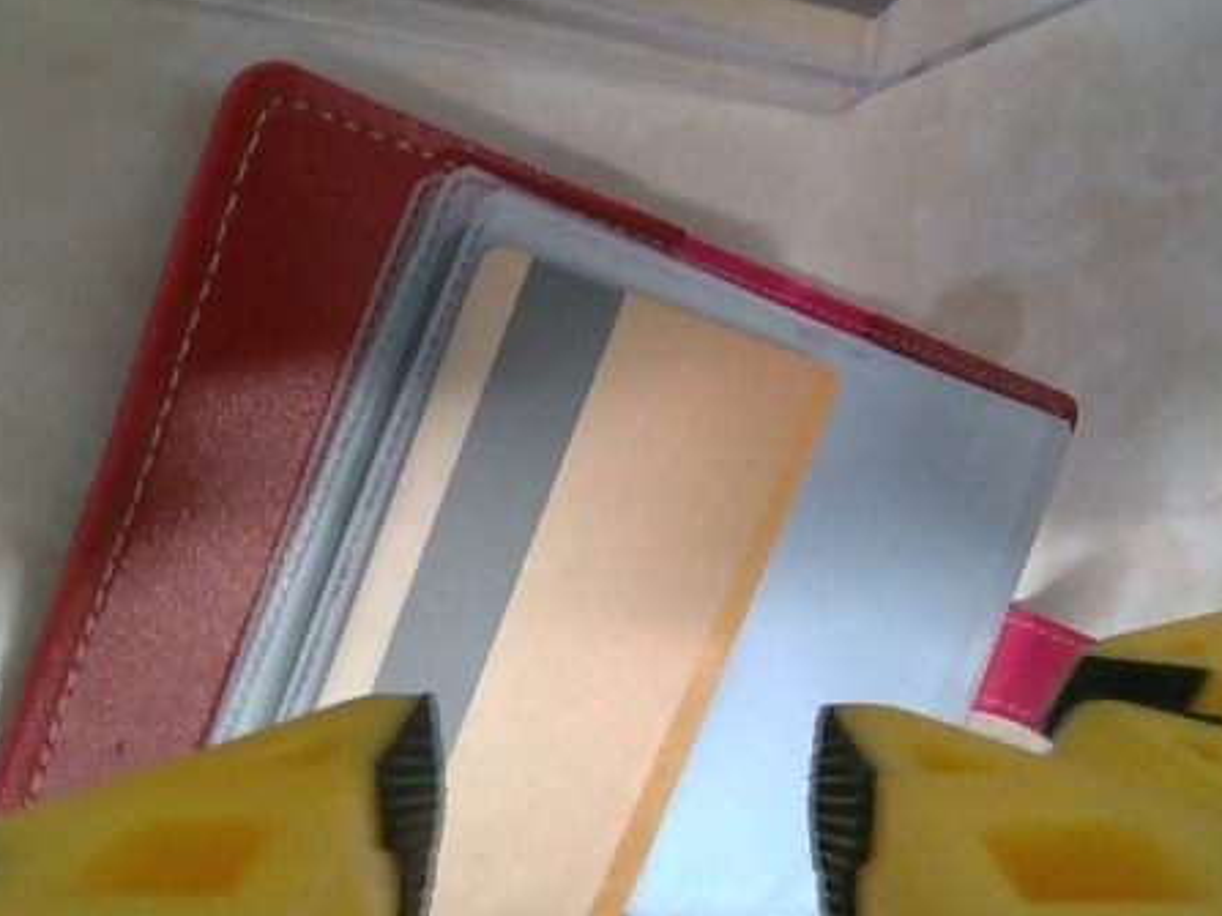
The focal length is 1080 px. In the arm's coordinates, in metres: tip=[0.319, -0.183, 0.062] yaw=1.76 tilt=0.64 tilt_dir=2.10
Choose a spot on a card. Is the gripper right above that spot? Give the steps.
Card: at (611, 570)
Spot straight below the gripper: (444, 591)
Error right in the picture ≈ 0.022 m
Error up in the picture ≈ -0.002 m
Picture right, in the arm's axes = (cos(yaw), sin(yaw)) = (cos(1.76), sin(1.76)) = (-0.188, 0.982)
Picture up, in the arm's axes = (-sin(yaw), cos(yaw)) = (-0.982, -0.188)
Move = error right × picture right + error up × picture up = 0.022 × (-0.188, 0.982) + (-0.002) × (-0.982, -0.188) = (-0.002, 0.022) m
Goal = tip + move = (0.319, -0.183) + (-0.002, 0.022) = (0.317, -0.161) m
Distance to move = √((-0.002)² + 0.022²) = 0.022 m
Lined up (within 0.02 m)? 0.022 ≥ 0.02, so no
